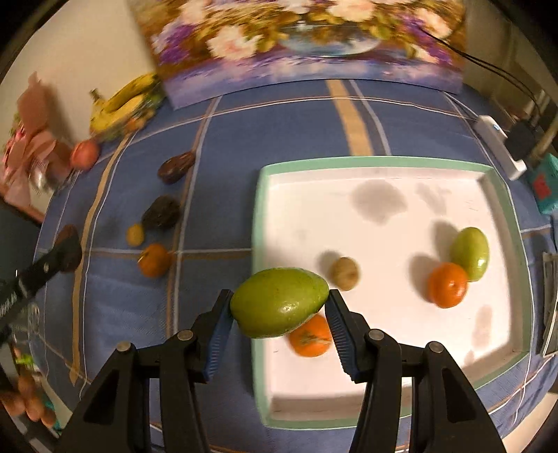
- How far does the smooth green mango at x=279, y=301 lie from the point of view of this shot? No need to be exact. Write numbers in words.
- Nine centimetres
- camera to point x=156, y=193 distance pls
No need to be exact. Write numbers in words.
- Twenty-six centimetres
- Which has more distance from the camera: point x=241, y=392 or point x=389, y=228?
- Point x=389, y=228
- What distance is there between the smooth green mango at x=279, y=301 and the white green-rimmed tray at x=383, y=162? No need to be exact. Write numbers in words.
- Eighteen centimetres
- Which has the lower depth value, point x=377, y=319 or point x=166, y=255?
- Point x=377, y=319
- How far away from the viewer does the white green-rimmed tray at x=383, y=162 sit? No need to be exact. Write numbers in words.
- Nineteen centimetres
